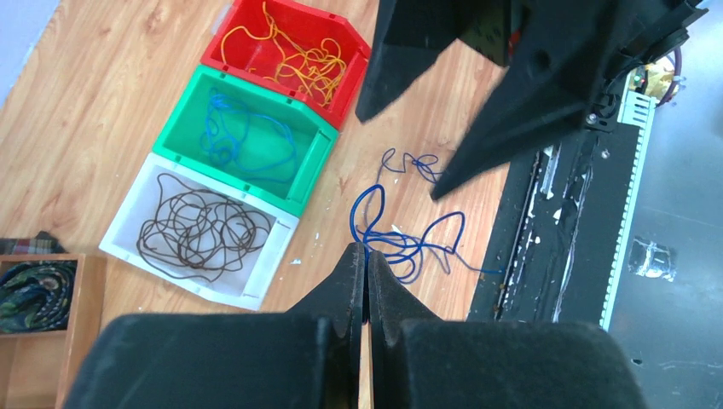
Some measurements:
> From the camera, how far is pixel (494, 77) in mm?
514 millimeters
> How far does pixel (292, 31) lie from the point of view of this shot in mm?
496 millimeters
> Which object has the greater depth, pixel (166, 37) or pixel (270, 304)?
pixel (166, 37)
